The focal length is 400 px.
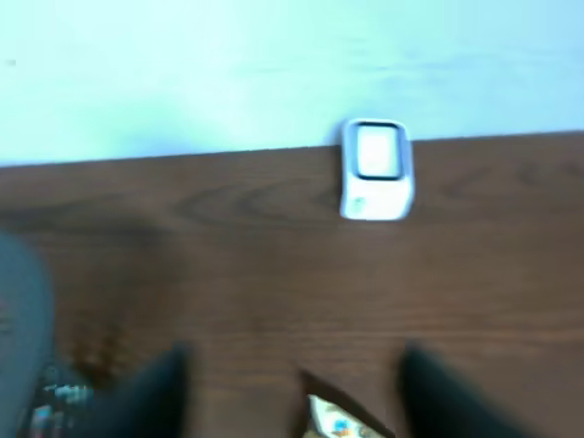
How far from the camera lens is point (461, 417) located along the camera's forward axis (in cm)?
6.3

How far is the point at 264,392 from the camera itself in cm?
42.6

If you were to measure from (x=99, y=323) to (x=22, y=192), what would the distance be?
0.767 ft

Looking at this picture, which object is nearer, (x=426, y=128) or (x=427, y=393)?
(x=427, y=393)

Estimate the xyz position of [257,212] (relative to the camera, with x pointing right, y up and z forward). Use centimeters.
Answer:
(-4.8, 0.9, 54.9)

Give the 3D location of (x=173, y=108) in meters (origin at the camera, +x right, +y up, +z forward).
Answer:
(-0.158, 0.146, 0.524)

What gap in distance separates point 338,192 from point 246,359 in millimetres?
266

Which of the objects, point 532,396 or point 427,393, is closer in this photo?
point 427,393

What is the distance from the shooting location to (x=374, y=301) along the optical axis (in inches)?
19.31

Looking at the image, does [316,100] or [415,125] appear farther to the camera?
[415,125]

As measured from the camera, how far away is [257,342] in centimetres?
45.4

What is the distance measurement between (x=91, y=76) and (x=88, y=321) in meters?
0.290

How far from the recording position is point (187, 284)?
487 millimetres

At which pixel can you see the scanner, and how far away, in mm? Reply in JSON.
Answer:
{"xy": [377, 169], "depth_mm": 519}

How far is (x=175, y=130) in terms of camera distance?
0.554 meters

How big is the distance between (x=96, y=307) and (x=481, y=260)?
1.617 feet

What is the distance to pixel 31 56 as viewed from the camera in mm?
439

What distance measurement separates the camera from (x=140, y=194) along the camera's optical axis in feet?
1.817
